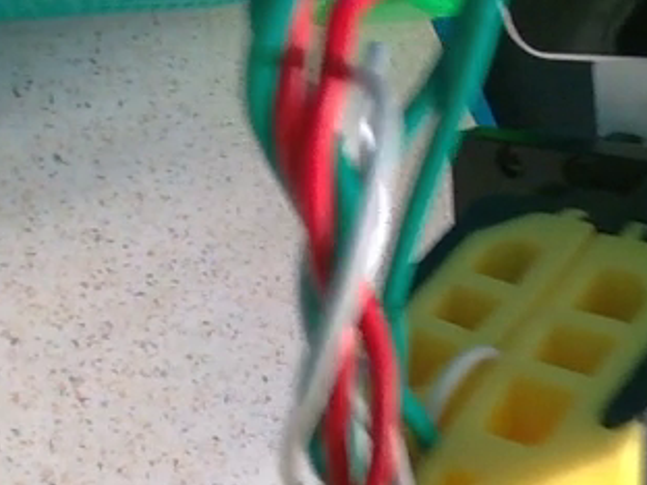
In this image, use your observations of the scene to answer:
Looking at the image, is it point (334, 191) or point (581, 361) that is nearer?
point (334, 191)

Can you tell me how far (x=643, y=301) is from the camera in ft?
0.367

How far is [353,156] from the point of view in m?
0.077

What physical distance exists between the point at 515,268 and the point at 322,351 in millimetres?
59

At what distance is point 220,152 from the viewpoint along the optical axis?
0.445 m

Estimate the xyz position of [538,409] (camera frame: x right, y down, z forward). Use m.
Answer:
(0.029, 0.022, 0.105)

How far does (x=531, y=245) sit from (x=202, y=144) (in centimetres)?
32.8

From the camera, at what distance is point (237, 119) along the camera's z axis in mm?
464

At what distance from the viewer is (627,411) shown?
96mm

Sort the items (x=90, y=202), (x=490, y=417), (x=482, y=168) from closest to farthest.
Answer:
1. (x=490, y=417)
2. (x=482, y=168)
3. (x=90, y=202)

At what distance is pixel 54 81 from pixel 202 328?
129mm

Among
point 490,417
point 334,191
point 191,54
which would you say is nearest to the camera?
point 334,191

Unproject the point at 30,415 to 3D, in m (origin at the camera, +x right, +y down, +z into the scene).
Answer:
(-0.114, 0.068, 0.320)

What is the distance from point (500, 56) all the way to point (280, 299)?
368mm

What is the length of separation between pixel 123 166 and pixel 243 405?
0.418ft

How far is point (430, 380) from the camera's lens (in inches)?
4.47

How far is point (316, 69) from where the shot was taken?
0.244ft

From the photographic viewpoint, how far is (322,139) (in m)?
0.075

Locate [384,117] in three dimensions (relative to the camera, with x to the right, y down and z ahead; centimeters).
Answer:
(0.6, -1.1, 7.6)

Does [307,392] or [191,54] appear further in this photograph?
[191,54]

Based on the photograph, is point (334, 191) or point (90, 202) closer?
point (334, 191)

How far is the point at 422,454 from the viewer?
0.336 ft
